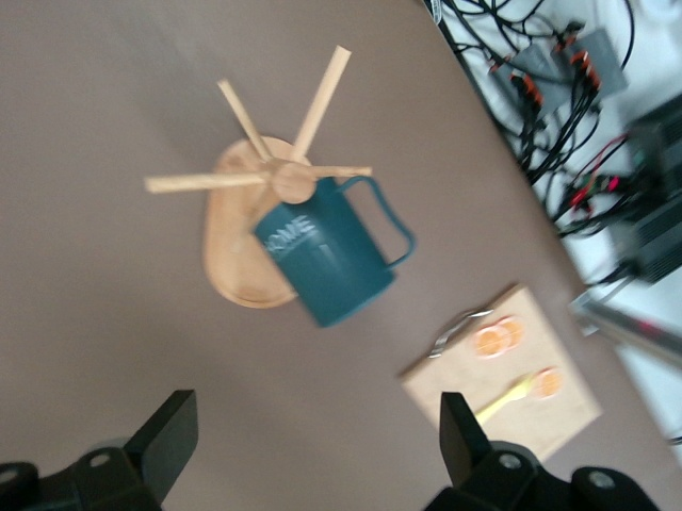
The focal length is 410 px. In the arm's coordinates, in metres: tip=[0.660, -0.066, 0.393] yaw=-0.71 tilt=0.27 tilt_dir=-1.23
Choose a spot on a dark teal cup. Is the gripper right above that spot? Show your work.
Dark teal cup: at (318, 242)
Where the gripper would land: (265, 244)
Error right in the image ≈ 0.027 m
Error up in the image ≈ 0.045 m
Image right, in the arm's axes = (cos(yaw), sin(yaw)) = (cos(-0.71), sin(-0.71)) = (0.758, -0.652)
Image up, in the arm's axes = (-sin(yaw), cos(yaw)) = (0.652, 0.758)
Move = error right × image right + error up × image up = 0.027 × (0.758, -0.652) + 0.045 × (0.652, 0.758) = (0.050, 0.017) m
Goal = tip + move = (0.660, -0.066) + (0.050, 0.017) = (0.710, -0.049) m
Length of the move = √(0.050² + 0.017²) = 0.053 m
Lined up (within 0.02 m)? 0.053 ≥ 0.02, so no
